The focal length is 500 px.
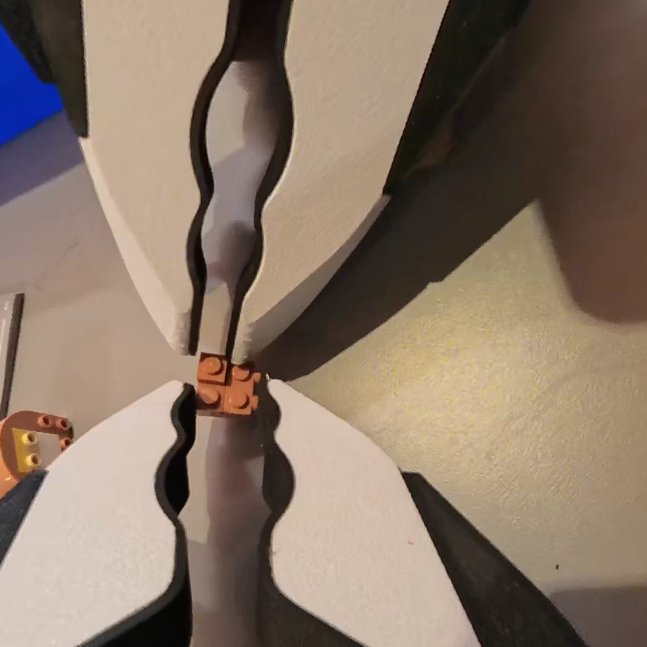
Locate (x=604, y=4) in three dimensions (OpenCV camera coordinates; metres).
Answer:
(0.063, -0.072, 0.154)

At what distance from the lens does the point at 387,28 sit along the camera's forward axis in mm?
104

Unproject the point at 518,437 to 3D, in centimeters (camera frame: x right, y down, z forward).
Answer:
(4.4, 2.9, 12.5)

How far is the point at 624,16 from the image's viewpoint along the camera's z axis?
0.497 ft

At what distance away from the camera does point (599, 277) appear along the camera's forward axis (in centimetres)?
13.2

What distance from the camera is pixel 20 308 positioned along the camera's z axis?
7.82 inches

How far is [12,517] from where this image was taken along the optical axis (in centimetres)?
6.9

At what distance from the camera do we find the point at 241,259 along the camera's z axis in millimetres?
167

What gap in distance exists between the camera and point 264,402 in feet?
0.378

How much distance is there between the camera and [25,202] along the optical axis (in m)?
0.219

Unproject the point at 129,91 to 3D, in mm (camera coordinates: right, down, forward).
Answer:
(-39, -43, 102)

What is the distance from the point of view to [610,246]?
0.134 meters
